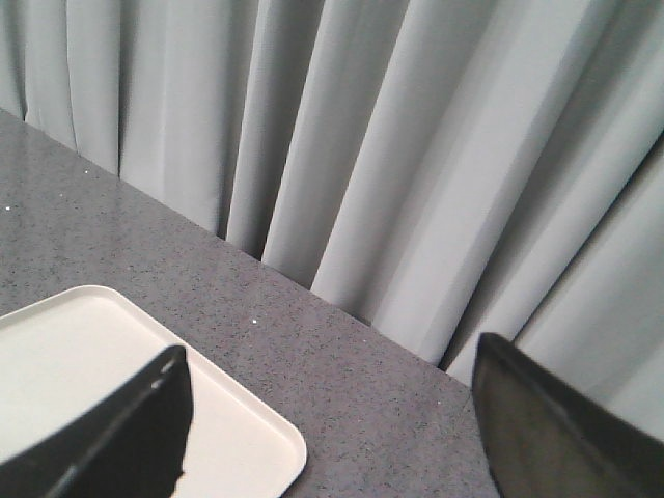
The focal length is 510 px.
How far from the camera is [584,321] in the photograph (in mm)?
513

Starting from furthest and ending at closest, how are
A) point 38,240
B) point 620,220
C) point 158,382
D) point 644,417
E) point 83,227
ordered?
point 83,227
point 38,240
point 644,417
point 620,220
point 158,382

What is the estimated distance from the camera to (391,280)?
0.643 meters

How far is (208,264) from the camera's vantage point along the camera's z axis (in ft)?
2.168

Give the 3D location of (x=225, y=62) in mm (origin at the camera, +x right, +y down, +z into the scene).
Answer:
(-127, -214, 632)

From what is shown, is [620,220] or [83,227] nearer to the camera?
[620,220]

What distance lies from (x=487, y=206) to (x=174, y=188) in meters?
0.440

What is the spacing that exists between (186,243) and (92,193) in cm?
16.3

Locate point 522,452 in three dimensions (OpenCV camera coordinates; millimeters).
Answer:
(34, 38, 90)

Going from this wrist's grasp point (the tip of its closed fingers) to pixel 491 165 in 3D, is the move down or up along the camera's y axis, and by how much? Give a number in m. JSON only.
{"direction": "up", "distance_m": 0.102}

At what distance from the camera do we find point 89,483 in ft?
0.221

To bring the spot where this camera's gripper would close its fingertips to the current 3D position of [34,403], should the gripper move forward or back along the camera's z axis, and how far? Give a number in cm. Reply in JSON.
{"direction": "forward", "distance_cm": 31.2}

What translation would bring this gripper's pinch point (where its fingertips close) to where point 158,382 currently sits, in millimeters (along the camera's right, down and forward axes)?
(-34, -6, -24)

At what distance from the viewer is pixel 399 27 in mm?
540

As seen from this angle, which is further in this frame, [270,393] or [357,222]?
[357,222]

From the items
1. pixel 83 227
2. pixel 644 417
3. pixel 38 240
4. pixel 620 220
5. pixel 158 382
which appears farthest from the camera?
pixel 83 227

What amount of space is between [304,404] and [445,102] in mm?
343

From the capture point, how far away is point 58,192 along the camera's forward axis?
0.705m

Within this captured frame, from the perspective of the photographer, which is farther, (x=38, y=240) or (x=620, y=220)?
(x=38, y=240)

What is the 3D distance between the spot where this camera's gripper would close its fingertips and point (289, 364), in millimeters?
447

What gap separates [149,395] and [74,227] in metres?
0.631

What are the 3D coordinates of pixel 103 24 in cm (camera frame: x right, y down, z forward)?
(-29.9, -28.1, 68.2)

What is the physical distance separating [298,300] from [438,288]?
7.02 inches

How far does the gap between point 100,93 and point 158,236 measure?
0.229 meters

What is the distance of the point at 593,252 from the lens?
1.599 feet

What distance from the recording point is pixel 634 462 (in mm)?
66

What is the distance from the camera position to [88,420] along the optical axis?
3.20 inches
